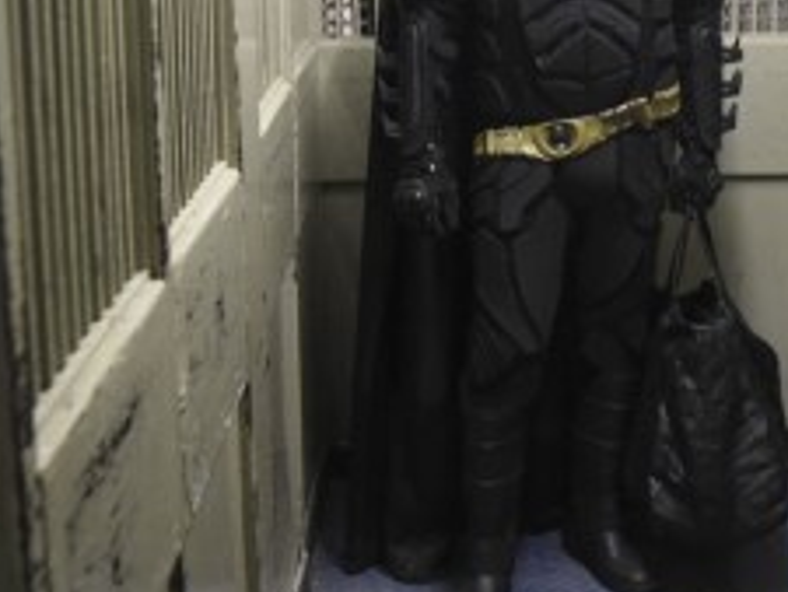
**How wide is the black duffel bag, so I know how far to open the claw, in m? Roughly is fine.**
About 0.3 m, judging by the image.

**Estimate how far from the lens the black cape near (x=429, y=281) is. Measure in m. Roughly is fine.**
That's 3.6 m.

**Tell me the distance from the viewpoint to the black duffel bag. Measure in m. Roughly is fine.**
Around 3.5 m.

